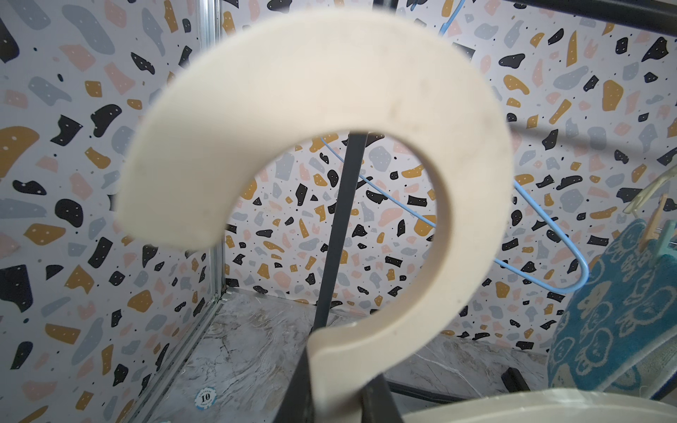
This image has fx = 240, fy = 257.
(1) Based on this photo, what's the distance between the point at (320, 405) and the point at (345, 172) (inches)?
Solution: 8.1 inches
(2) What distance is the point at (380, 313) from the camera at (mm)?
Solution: 69 millimetres
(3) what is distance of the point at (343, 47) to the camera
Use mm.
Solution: 38 millimetres
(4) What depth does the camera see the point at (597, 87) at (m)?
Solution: 0.497 metres
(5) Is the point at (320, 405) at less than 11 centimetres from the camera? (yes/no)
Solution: Yes
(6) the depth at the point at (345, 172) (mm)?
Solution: 251 millimetres
